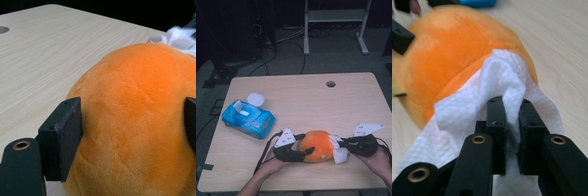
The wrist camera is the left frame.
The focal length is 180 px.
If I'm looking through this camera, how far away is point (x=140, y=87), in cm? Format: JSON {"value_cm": 9.0}
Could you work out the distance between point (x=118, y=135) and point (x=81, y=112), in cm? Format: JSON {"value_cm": 2.5}
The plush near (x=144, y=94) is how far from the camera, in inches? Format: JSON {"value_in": 3.5}
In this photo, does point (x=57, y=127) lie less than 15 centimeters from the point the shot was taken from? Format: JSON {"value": true}
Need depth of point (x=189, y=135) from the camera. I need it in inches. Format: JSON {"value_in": 3.3}
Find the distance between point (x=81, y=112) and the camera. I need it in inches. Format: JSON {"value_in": 3.9}
